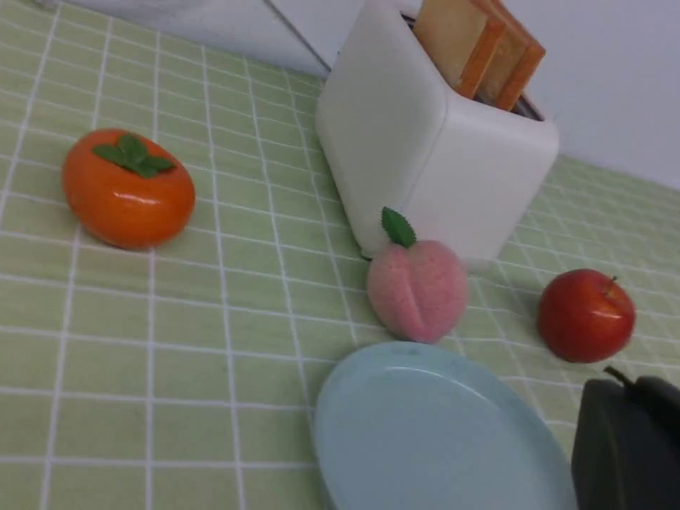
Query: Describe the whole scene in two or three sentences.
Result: A green surface with a grid of white lines holds an orange persimmon, a pink peach and a red apple, all of which may be artificial. A pale blue-grey plate sits in the foreground, and behind the fruit is a white toaster with brown bread-like slices sticking out of its top. A dark gripper part is visible at the lower right edge.
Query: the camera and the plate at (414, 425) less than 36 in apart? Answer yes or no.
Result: Yes.
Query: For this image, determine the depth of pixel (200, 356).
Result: 15.9 in.
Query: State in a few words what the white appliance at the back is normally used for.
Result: Toasting bread
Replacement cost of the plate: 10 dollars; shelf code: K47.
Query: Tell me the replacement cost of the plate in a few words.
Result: 10 dollars
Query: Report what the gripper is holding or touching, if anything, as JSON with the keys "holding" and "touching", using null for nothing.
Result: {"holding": null, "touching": null}
